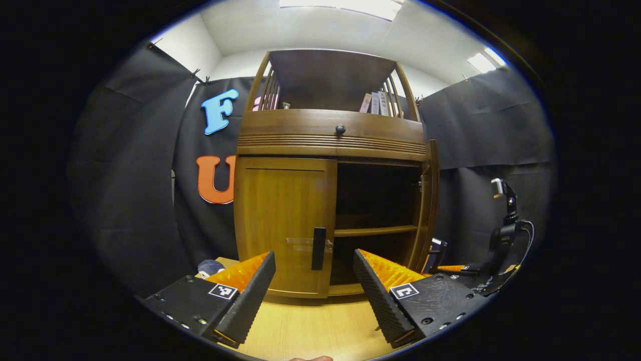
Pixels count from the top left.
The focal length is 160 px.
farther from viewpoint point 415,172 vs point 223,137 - point 223,137
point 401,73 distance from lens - 431 mm
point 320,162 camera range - 399 mm
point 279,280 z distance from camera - 413 mm
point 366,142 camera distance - 394 mm
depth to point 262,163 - 386 mm
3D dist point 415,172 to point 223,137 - 925 mm
